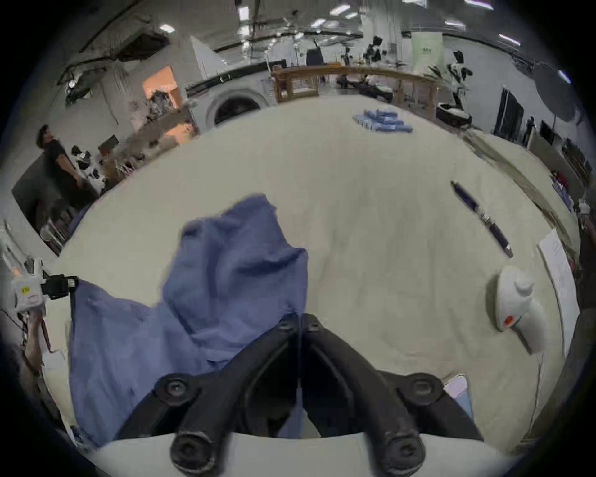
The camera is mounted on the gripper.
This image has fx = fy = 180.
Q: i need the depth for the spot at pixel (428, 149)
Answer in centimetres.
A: Roughly 28.0 cm from the viewpoint.
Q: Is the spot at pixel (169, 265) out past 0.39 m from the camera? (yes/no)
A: no
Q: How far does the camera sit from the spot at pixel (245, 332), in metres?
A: Maybe 0.163 m.
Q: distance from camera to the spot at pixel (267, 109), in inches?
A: Depth: 25.0 in.
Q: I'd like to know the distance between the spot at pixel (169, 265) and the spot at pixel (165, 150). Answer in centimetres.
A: About 175.0 cm, straight-line.
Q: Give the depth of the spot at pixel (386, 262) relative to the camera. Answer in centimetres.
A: I'd estimate 16.0 cm.
